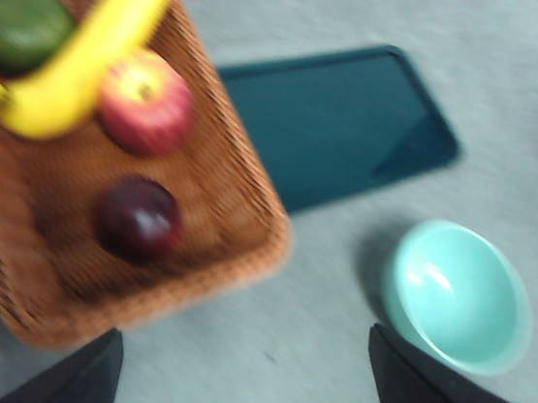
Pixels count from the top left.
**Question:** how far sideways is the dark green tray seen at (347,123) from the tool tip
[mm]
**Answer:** Right by 104 mm

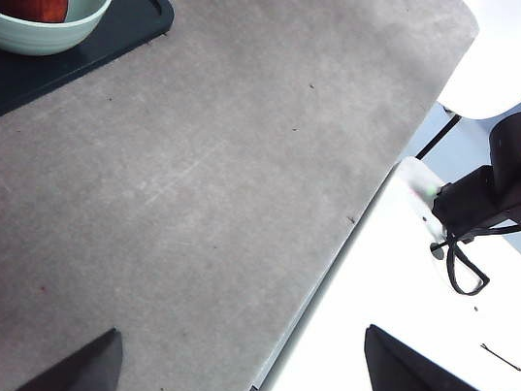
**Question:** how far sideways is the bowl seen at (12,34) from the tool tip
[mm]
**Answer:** Left by 148 mm

